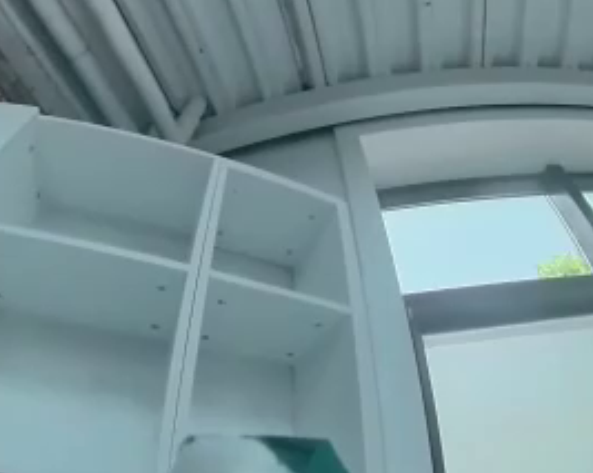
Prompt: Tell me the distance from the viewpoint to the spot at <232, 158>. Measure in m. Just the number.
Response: 1.56

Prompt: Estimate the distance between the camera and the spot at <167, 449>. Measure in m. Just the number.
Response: 0.30

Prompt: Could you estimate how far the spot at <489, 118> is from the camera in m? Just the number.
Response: 1.36

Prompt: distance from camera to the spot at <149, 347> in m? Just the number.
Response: 0.59

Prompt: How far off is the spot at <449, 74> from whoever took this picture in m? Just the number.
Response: 1.45

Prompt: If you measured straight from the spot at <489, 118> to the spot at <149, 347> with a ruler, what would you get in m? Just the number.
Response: 1.52

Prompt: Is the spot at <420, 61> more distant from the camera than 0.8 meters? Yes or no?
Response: yes

